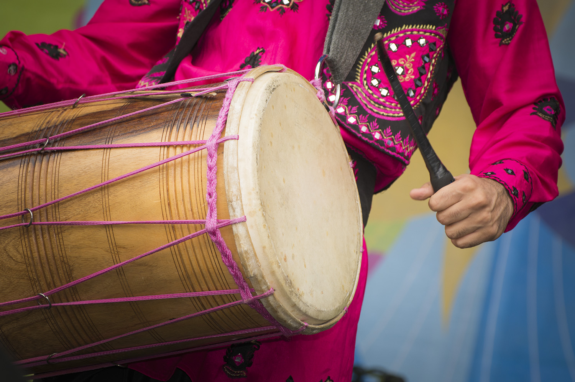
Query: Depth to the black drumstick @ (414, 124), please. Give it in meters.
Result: 0.688m
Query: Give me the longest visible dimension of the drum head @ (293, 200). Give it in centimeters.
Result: 28.3cm
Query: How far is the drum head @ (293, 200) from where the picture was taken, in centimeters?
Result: 60.7cm
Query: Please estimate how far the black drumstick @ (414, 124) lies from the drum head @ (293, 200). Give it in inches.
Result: 7.5in
